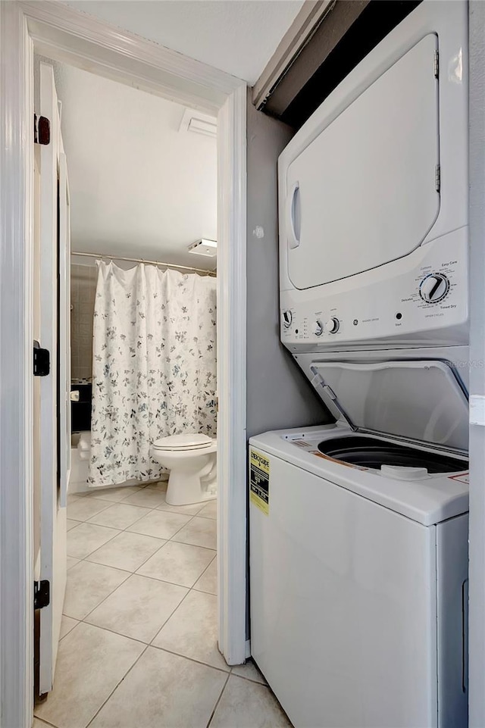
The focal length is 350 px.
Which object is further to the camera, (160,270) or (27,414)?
(160,270)

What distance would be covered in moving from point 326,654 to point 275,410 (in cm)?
76

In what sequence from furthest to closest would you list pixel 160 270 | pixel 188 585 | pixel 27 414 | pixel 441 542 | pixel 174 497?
pixel 160 270 > pixel 174 497 > pixel 188 585 > pixel 27 414 > pixel 441 542

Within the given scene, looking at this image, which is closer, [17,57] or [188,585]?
[17,57]

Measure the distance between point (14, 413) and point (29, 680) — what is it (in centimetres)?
79

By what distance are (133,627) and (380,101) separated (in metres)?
2.05

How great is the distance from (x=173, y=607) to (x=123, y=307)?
2.32 m

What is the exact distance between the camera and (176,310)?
331cm

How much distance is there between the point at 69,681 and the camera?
1.24 m

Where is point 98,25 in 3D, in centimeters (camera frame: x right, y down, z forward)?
(-45, -106, 109)

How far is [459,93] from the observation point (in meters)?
0.68

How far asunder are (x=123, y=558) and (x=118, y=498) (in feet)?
3.16

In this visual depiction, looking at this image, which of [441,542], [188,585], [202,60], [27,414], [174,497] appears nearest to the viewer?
[441,542]

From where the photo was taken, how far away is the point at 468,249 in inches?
26.8

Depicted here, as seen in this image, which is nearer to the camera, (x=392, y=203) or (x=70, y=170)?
(x=392, y=203)

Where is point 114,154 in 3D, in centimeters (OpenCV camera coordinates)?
(-70, -114, 190)

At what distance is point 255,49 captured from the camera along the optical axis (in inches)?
46.5

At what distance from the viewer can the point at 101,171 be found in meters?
2.06

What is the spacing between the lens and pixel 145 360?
3.11m

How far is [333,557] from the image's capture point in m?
0.83

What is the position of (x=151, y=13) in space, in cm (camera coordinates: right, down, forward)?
(-28, -107, 107)

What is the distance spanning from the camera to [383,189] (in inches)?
34.4

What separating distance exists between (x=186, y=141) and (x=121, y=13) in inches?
29.1
